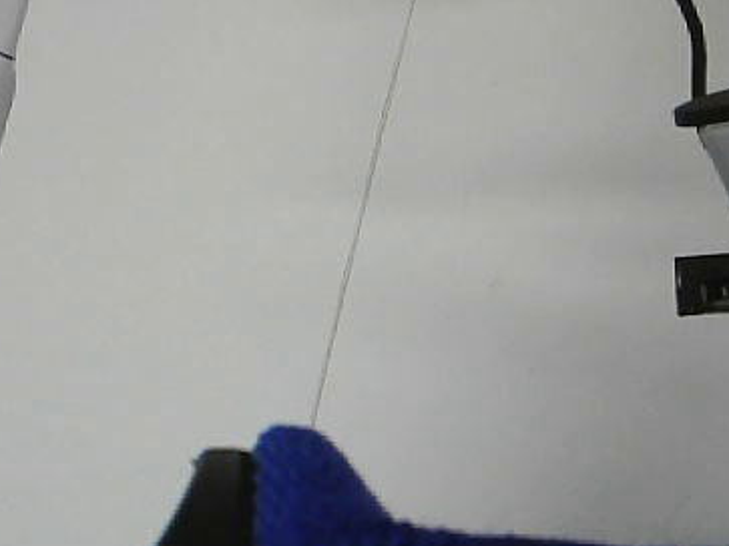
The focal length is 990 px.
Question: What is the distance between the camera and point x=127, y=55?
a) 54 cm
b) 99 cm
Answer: b

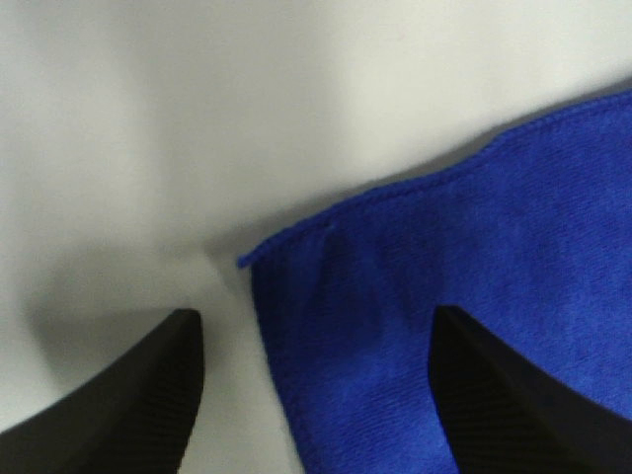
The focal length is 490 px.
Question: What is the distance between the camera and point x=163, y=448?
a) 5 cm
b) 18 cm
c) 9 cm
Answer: c

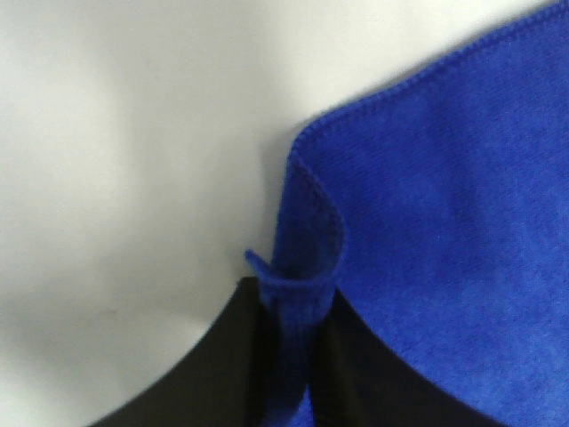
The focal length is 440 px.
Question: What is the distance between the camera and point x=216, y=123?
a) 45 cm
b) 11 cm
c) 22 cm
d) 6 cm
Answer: b

